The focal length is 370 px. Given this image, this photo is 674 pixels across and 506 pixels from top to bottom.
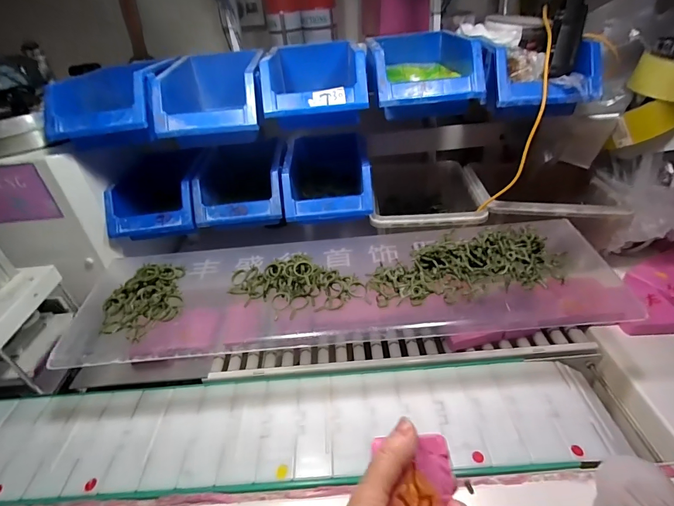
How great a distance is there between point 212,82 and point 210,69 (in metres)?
0.017

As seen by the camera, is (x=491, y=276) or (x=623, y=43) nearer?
(x=491, y=276)

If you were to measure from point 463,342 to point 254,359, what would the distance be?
268 mm

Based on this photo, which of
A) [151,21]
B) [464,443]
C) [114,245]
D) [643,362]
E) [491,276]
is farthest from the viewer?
[151,21]

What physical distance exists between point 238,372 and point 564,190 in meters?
0.557

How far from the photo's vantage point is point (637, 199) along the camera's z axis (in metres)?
0.505

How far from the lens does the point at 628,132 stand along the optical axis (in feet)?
1.601

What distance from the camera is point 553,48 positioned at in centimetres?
42.2

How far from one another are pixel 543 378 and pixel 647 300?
0.203 m

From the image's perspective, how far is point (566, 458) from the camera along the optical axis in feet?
1.147

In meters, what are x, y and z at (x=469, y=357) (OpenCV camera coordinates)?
(0.160, 0.126, 0.445)

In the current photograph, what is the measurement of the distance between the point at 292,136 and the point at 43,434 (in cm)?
50.2

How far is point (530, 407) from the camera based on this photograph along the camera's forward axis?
39.1 cm

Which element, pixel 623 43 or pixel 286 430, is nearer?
pixel 286 430

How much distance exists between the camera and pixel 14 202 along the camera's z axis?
1.549 feet

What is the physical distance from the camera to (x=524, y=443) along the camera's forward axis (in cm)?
36.3

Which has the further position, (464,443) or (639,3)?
(639,3)

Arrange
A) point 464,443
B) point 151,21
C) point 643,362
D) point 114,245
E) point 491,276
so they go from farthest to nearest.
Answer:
1. point 151,21
2. point 114,245
3. point 643,362
4. point 491,276
5. point 464,443

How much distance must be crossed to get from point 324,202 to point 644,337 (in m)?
0.434

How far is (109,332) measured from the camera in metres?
0.393

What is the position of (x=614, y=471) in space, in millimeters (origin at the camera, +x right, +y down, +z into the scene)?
(222, 175, 294)

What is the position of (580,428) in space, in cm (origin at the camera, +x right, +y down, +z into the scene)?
(24.6, 17.7, 37.2)

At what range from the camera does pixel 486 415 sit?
1.272ft
